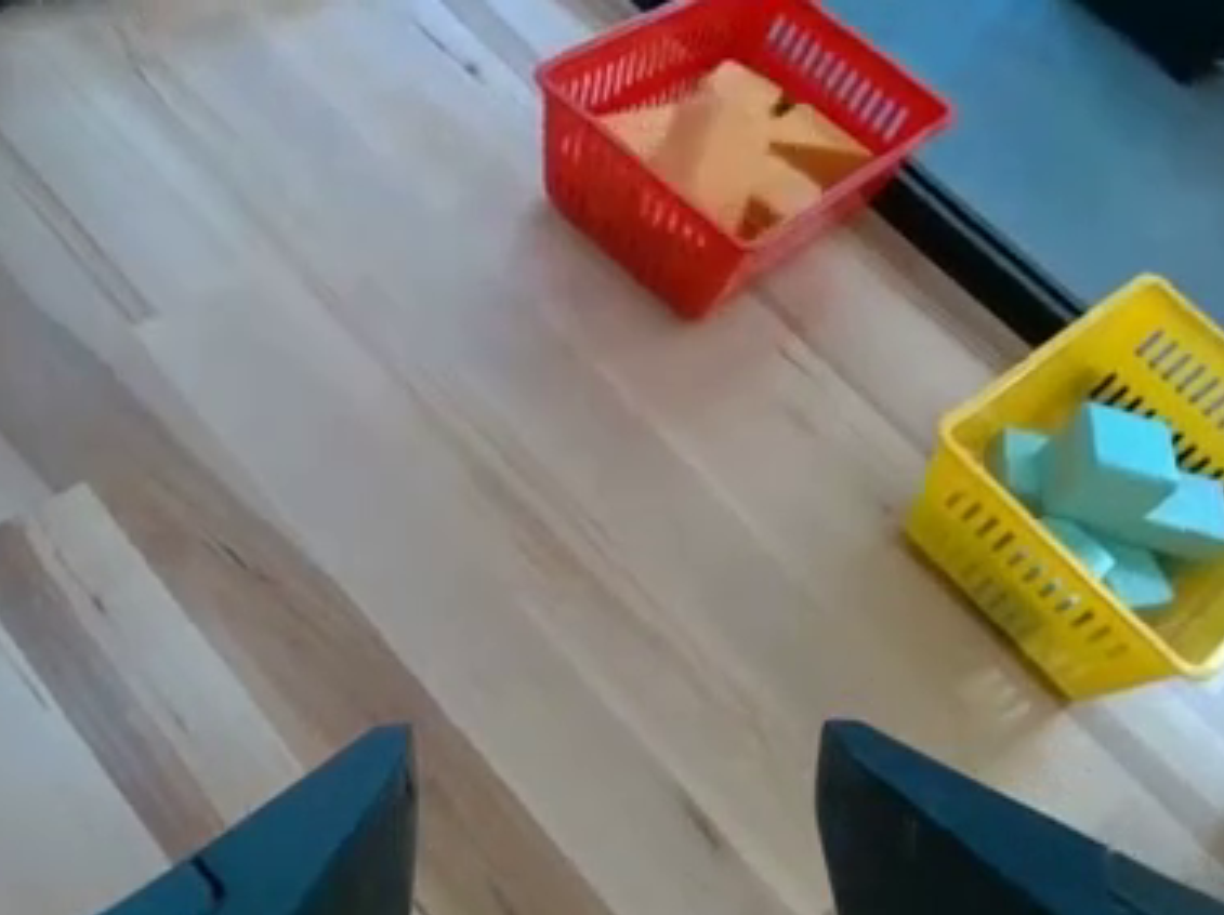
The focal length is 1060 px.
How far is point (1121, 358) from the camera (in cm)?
43.1
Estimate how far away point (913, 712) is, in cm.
36.0
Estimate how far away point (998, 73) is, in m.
2.227
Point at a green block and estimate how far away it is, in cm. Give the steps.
Location: (1111, 475)
Edge pixels: (1094, 526), (1127, 414)
Size in the image = √((1127 − 1094)² + (526 − 414)²) = 117 px
Actual size ≈ 4.0 cm
Distance from the camera = focal length × actual size ÷ size in the image = 1060 × 4.0 ÷ 117 = 36.2 cm
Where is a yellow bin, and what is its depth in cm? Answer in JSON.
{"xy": [1141, 358], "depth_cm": 42.7}
